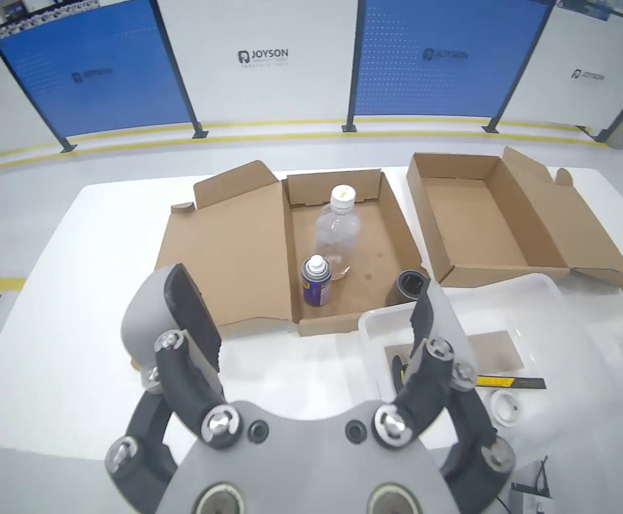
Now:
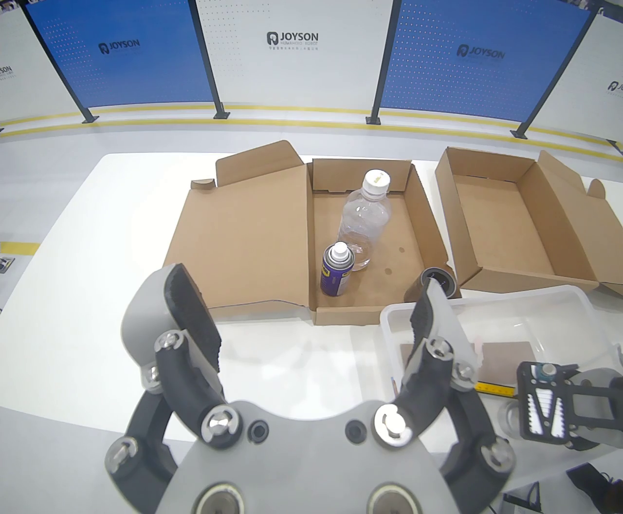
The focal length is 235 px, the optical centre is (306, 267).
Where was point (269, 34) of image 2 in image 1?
[240, 53]
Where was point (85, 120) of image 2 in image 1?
[64, 150]
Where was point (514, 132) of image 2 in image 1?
[485, 128]
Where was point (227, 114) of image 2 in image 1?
[205, 133]
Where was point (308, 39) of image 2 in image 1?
[278, 55]
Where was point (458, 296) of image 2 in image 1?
hidden
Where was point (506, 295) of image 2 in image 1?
[477, 291]
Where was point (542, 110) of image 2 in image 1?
[510, 103]
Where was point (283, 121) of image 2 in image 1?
[261, 135]
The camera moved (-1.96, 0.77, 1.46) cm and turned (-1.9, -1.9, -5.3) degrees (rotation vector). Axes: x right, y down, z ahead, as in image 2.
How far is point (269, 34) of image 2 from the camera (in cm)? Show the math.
Match in image 1: (240, 53)
Lens distortion: too large to triangulate
Estimated depth ≈ 171.6 cm
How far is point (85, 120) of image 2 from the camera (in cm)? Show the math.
Match in image 1: (64, 150)
Lens distortion: too large to triangulate
Estimated depth ≈ 231.2 cm
